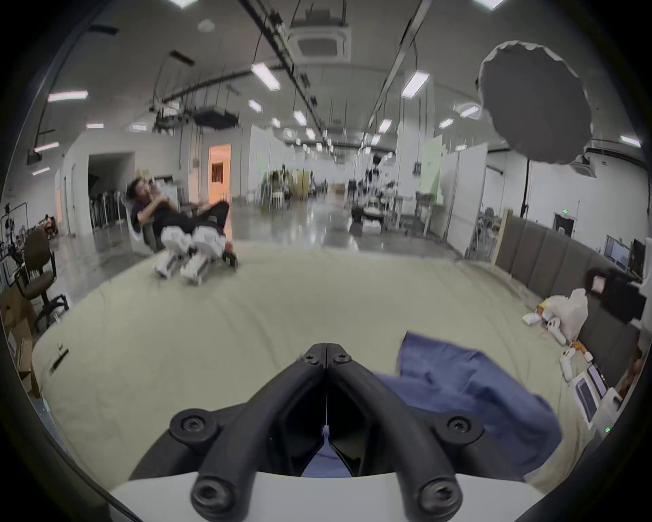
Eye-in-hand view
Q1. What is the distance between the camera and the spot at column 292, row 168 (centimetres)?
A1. 662.3 cm

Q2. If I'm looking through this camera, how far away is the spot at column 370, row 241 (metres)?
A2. 2.966 m

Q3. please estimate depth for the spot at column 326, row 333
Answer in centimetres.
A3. 42.9 cm

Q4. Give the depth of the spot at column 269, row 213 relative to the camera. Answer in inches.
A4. 188.0 in

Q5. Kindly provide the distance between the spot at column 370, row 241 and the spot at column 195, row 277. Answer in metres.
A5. 2.685 m

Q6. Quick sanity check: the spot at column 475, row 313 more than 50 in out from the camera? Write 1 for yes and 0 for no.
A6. 0

